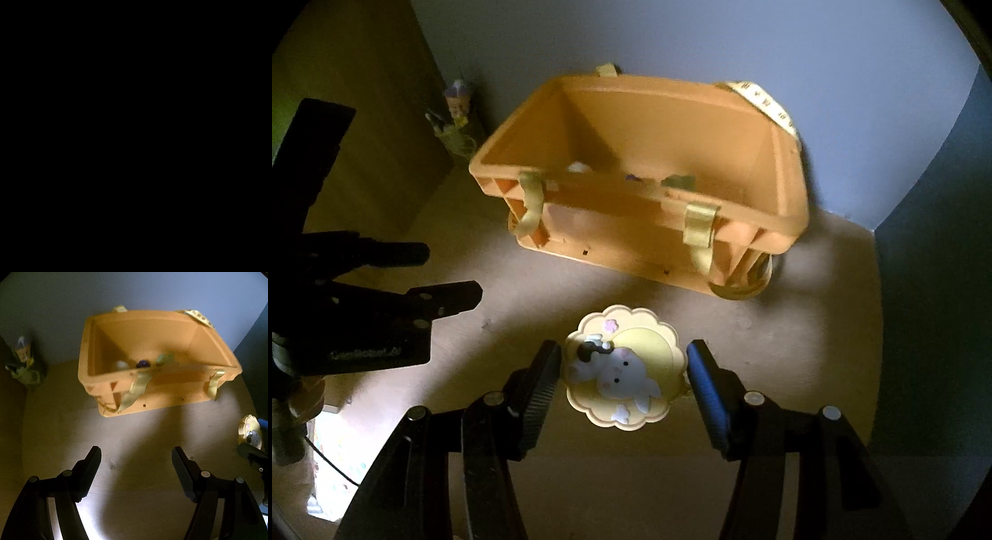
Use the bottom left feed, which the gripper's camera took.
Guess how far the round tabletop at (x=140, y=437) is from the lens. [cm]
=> The distance between the camera and the round tabletop at (x=140, y=437) comes out to 27 centimetres.
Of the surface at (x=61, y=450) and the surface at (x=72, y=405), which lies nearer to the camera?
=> The nearer to the camera, of the surface at (x=61, y=450) and the surface at (x=72, y=405), is the surface at (x=61, y=450).
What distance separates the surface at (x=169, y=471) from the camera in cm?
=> The picture puts the surface at (x=169, y=471) at a depth of 24 centimetres.
